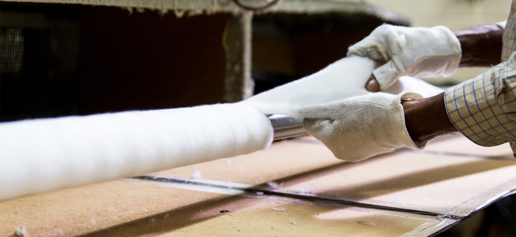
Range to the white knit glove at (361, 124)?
786 millimeters
